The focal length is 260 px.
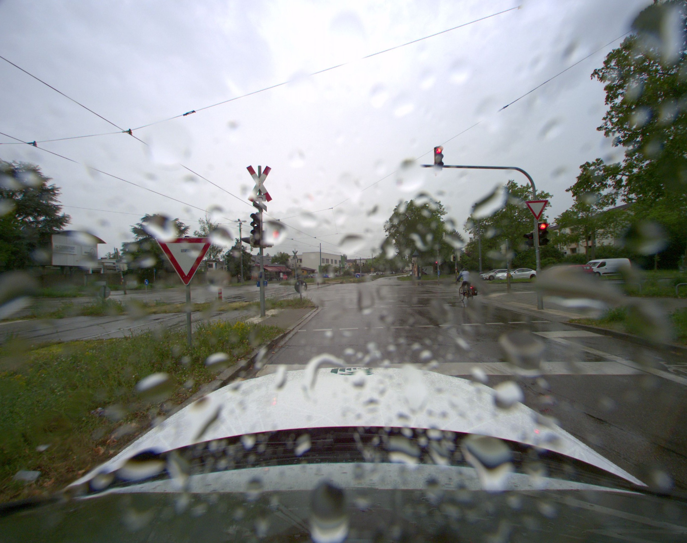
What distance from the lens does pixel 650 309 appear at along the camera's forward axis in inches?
305

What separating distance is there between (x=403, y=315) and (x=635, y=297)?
32.5ft

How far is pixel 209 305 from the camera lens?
41.8 feet

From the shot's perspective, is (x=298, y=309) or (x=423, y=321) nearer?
(x=423, y=321)

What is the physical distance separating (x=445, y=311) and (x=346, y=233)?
2754 centimetres

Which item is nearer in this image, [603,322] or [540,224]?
[603,322]

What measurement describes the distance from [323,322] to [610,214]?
4720cm

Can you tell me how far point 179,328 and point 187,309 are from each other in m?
5.66

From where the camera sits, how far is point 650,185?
37.4 feet

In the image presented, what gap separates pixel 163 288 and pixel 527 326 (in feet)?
124

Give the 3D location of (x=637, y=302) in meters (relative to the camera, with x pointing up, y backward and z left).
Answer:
(-1.14, -9.03, -10.14)

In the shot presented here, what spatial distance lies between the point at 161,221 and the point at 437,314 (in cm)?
8316

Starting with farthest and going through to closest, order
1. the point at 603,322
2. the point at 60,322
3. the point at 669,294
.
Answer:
the point at 669,294, the point at 60,322, the point at 603,322

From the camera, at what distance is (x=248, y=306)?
1091cm

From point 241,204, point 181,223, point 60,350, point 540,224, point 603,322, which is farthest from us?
point 181,223

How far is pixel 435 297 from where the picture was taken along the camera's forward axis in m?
14.6

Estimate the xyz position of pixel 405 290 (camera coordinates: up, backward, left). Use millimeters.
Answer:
(-1509, -19077, -4276)

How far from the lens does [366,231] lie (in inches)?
1411

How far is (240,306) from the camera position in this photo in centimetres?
1167

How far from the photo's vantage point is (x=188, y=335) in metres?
5.89

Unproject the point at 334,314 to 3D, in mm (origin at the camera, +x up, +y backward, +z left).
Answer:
(-1576, -9205, 512)

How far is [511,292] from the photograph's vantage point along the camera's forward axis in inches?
602

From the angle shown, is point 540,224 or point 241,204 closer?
point 241,204
